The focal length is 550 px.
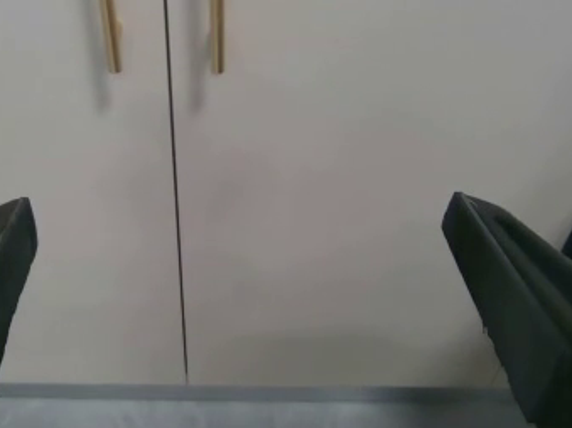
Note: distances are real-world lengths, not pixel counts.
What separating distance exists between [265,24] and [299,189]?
0.165 m

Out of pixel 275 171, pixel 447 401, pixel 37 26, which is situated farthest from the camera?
pixel 447 401

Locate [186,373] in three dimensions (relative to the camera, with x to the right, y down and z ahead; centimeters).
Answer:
(-13.4, 21.2, 71.6)

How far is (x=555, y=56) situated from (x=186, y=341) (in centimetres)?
48.0

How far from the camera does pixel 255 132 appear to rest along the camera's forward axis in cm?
49.4

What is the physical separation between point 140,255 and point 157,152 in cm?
13.1

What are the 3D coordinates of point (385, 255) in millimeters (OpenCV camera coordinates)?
(103, 44, 611)

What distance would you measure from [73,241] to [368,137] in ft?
1.013

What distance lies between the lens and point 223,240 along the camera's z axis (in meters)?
0.570

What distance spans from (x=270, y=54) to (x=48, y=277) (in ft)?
1.109

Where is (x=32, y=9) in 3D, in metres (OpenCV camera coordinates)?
(-0.191, -0.156, 0.398)

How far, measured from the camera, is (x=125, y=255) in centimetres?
56.7

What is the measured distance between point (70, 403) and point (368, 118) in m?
0.597

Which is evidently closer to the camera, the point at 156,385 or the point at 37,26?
the point at 37,26

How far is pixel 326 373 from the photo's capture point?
0.741 metres

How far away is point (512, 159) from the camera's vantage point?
55.0cm

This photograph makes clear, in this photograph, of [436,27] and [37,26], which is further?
[436,27]

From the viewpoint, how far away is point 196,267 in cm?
59.1

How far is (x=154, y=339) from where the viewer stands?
0.662m

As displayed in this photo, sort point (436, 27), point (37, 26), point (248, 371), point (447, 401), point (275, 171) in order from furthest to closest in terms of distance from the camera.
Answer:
1. point (447, 401)
2. point (248, 371)
3. point (275, 171)
4. point (436, 27)
5. point (37, 26)

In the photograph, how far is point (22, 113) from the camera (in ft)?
1.474

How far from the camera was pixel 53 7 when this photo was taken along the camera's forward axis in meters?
0.400

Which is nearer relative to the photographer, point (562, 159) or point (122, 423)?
point (562, 159)
